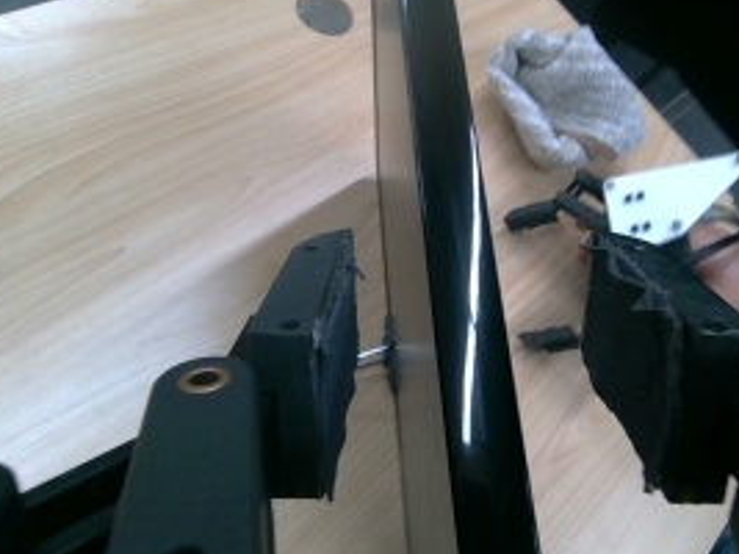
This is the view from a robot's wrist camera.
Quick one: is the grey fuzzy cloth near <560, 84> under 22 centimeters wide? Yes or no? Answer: Yes.
